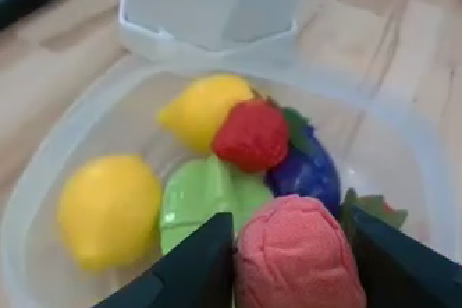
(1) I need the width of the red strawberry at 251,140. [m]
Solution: 0.029
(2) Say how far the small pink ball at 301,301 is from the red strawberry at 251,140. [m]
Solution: 0.106
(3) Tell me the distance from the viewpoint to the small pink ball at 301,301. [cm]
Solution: 8.5
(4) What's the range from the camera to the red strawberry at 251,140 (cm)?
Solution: 18.6
